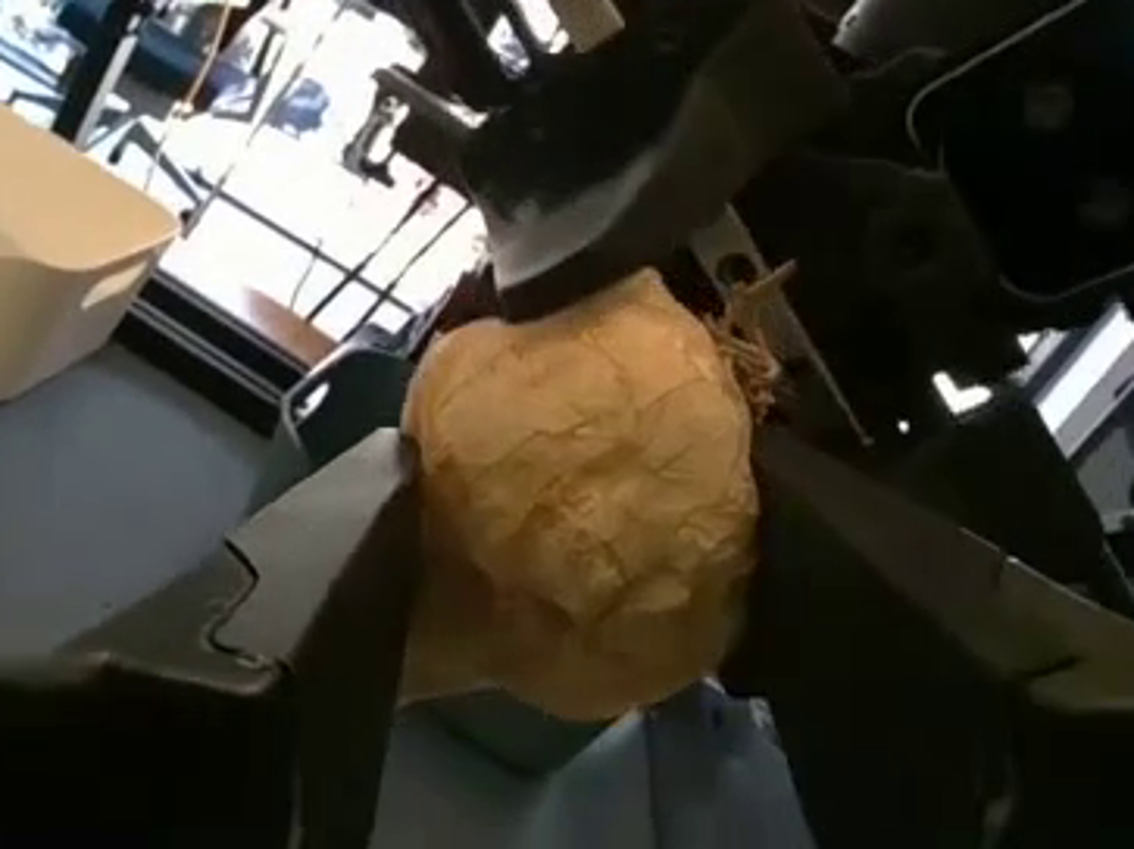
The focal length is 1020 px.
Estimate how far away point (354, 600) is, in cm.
7.7
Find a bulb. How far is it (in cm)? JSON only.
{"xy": [582, 494], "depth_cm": 8.9}
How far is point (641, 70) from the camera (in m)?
0.15
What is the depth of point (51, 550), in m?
0.40
